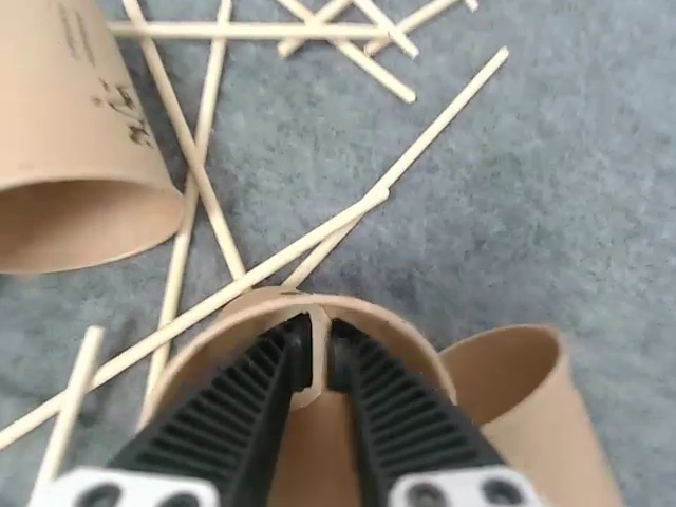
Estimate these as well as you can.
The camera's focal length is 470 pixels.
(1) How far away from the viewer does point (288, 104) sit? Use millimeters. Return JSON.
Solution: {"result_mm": 222}
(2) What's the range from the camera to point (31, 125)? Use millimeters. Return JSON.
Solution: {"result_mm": 127}
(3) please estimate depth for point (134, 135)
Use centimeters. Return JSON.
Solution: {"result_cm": 14.9}
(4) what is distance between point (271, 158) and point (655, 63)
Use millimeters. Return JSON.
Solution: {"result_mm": 236}
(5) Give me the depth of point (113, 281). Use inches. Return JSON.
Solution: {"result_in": 7.4}
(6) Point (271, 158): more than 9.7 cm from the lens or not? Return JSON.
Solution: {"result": true}
